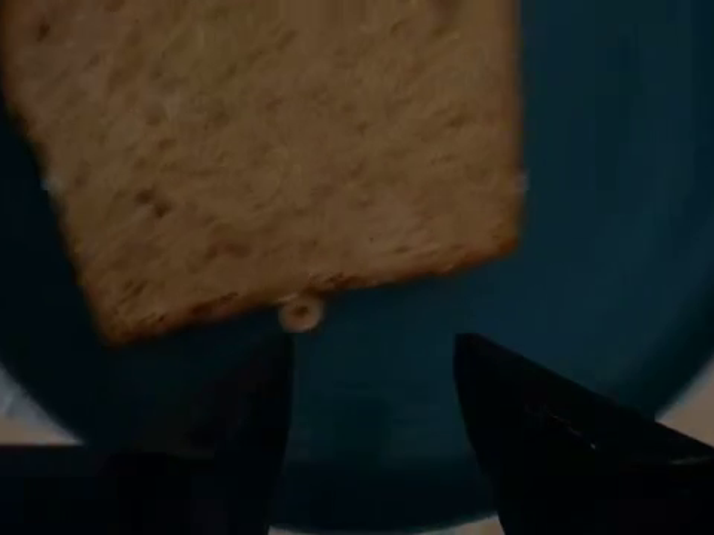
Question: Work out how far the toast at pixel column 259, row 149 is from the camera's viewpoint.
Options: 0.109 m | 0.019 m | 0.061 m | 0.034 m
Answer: 0.109 m

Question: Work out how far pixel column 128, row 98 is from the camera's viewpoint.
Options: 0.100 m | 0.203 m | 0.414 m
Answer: 0.100 m

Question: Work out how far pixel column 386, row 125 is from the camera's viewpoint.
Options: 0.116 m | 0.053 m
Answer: 0.116 m

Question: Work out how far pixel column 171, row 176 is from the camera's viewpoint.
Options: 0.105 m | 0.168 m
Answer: 0.105 m

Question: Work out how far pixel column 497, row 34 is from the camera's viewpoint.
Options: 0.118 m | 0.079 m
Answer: 0.118 m

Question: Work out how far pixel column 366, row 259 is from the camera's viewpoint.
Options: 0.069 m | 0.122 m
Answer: 0.122 m

